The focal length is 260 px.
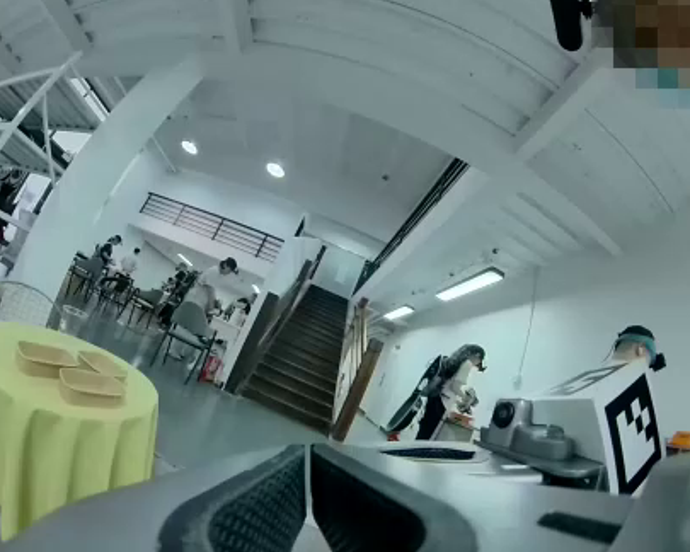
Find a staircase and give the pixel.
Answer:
(305, 355)

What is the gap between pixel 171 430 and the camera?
3.966ft

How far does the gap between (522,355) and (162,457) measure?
316.1 cm

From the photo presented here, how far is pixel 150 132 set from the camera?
54.88 inches

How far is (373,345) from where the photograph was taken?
2.979m

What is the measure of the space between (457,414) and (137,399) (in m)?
2.519

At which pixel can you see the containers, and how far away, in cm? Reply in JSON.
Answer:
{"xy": [91, 387], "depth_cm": 41.3}

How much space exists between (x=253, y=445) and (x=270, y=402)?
1.169 meters

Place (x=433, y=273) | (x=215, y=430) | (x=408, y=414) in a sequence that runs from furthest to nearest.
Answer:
(x=433, y=273) → (x=408, y=414) → (x=215, y=430)

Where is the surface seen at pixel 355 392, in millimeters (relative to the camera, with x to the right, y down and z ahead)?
(142, 1332, 2763)

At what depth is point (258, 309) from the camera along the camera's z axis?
284.3cm

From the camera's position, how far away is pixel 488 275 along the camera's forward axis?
2.645 metres

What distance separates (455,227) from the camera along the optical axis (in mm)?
2544

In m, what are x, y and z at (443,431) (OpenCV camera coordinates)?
(0.952, 1.390, 2.056)

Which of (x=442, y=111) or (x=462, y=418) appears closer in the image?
(x=442, y=111)

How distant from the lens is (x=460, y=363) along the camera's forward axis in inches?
86.38

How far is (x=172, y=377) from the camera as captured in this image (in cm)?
213.9

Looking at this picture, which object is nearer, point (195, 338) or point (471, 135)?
point (471, 135)

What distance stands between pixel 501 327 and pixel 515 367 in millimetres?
591
